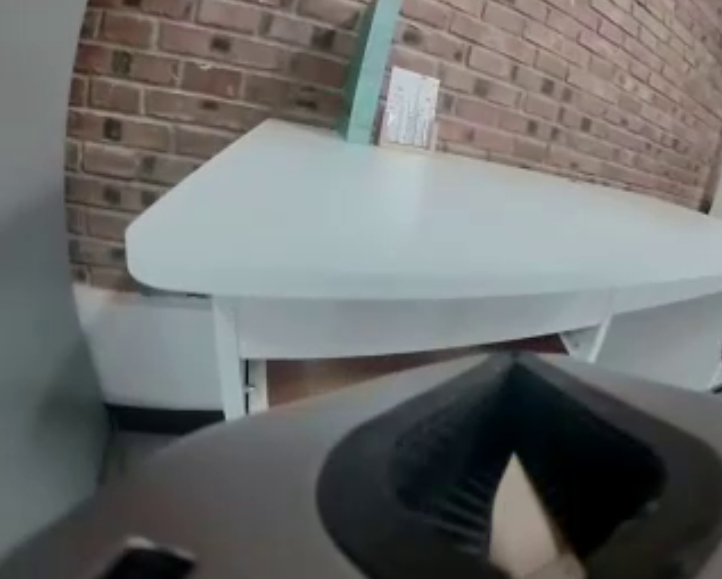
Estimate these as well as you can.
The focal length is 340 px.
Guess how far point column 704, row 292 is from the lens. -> 29.3 centimetres
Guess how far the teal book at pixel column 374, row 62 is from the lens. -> 45.2 centimetres
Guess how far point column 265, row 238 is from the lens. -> 15.1 centimetres
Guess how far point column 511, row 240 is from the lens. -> 20.1 centimetres
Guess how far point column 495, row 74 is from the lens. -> 62.1 centimetres
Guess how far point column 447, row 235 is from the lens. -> 19.0 centimetres
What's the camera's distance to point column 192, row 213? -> 15.9 centimetres
